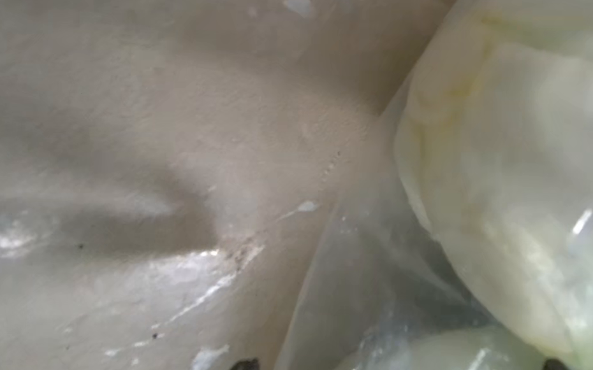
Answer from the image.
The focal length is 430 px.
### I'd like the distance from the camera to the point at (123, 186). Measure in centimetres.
10.7 centimetres

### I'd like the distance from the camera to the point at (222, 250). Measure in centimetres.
12.1 centimetres

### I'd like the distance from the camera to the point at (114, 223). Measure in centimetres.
11.1 centimetres

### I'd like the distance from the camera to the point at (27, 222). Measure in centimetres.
10.6 centimetres

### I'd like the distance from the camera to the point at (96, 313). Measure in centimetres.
11.9 centimetres

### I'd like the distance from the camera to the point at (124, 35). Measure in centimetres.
9.5 centimetres

